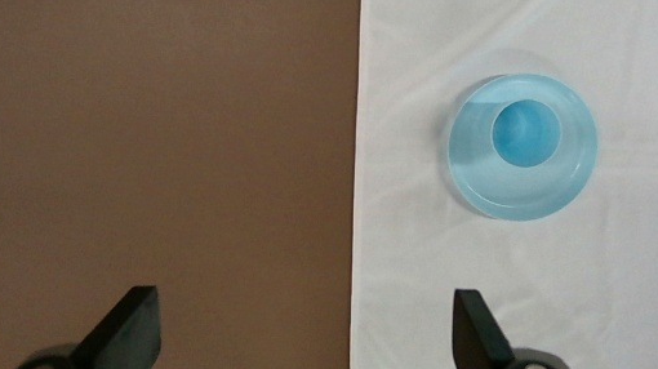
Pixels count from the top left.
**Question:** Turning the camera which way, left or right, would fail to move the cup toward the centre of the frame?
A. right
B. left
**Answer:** B.

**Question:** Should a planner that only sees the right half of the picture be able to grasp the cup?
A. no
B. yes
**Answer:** B.

